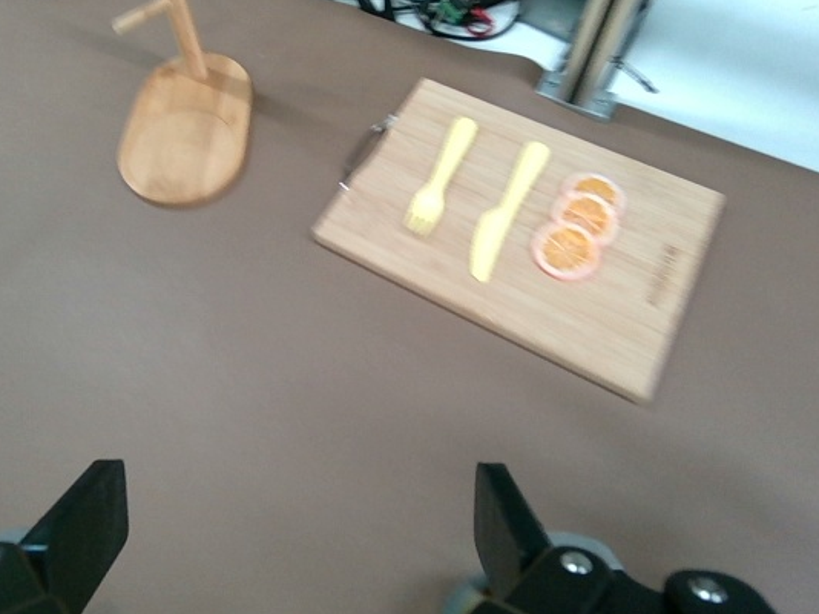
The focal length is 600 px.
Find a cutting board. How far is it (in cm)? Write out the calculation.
Location: (606, 326)
Edges: (358, 172), (688, 301)
Size in the image = √((688 - 358)² + (301 - 172)²) = 354 px
Real size ≈ 33.2 cm
Distance = focal length · real size / size in the image = 600 · 33.2 / 354 = 56.3 cm
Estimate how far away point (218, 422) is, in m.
0.51
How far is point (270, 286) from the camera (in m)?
0.58
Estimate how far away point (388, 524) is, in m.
0.47
